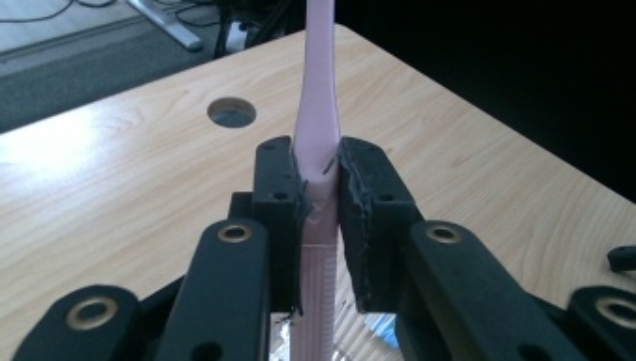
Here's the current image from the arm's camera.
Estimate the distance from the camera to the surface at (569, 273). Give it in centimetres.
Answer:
About 35.6 cm
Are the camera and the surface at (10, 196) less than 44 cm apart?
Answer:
Yes
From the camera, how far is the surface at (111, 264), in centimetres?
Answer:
About 27.6 cm
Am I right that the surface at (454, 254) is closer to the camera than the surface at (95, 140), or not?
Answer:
Yes
